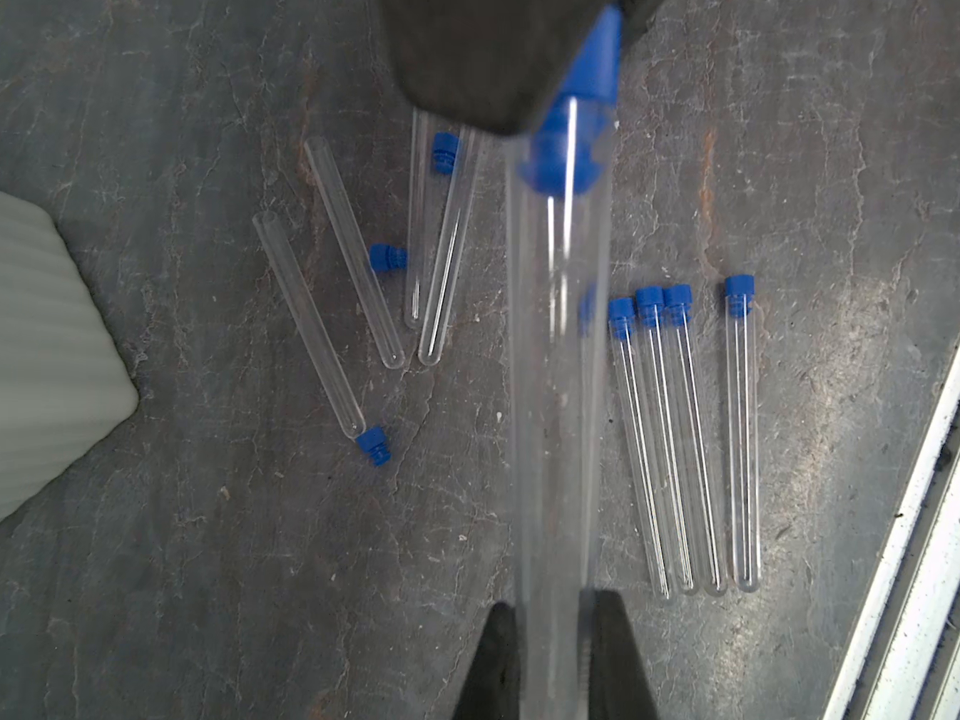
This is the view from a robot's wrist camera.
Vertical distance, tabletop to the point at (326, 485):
0.0 centimeters.
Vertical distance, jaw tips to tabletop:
18.4 centimeters.
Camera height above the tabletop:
28.3 centimeters.
